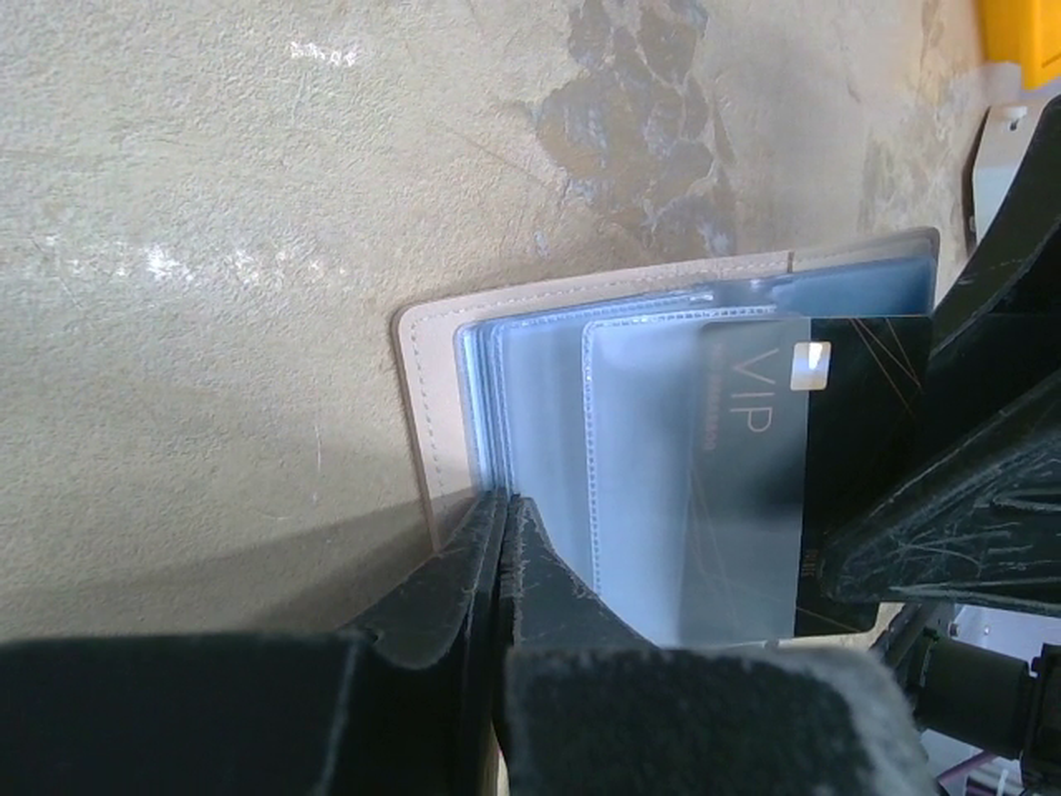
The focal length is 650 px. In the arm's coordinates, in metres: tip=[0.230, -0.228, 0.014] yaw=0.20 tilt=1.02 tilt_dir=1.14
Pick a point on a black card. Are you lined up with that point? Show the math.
Black card: pixel (846, 417)
Where the gripper would land, going straight down: (485, 504)
Offset right in the picture ≈ 0.058 m
Offset up in the picture ≈ 0.022 m
Picture right, in the arm's axes = (cos(yaw), sin(yaw)) = (cos(0.20), sin(0.20)) = (0.980, 0.199)
Picture up, in the arm's axes = (-sin(yaw), cos(yaw)) = (-0.199, 0.980)
Move = offset right × picture right + offset up × picture up = 0.058 × (0.980, 0.199) + 0.022 × (-0.199, 0.980) = (0.052, 0.033) m
New position = tip + move = (0.230, -0.228) + (0.052, 0.033) = (0.282, -0.195) m
Length of the move = √(0.052² + 0.033²) = 0.062 m
Lined up (within 0.02 m)? 0.062 ≥ 0.02, so no
